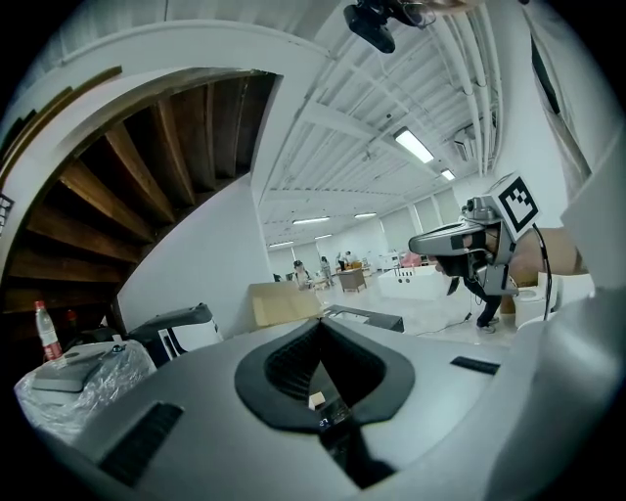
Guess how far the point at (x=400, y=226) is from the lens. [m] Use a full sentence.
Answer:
The range from the camera to the point at (x=400, y=226) is 5.19 meters.
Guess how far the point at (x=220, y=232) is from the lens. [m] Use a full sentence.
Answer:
The range from the camera to the point at (x=220, y=232) is 1.44 meters.
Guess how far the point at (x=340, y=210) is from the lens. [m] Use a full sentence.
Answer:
The range from the camera to the point at (x=340, y=210) is 4.56 meters.
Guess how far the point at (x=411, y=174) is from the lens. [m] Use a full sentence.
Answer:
The range from the camera to the point at (x=411, y=174) is 2.92 meters.
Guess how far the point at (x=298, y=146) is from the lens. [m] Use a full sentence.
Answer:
The range from the camera to the point at (x=298, y=146) is 1.59 meters.
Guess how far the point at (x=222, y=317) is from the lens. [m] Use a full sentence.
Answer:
The range from the camera to the point at (x=222, y=317) is 1.30 meters.
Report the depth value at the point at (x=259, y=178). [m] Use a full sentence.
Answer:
The camera sees the point at (x=259, y=178) at a depth of 1.66 meters.
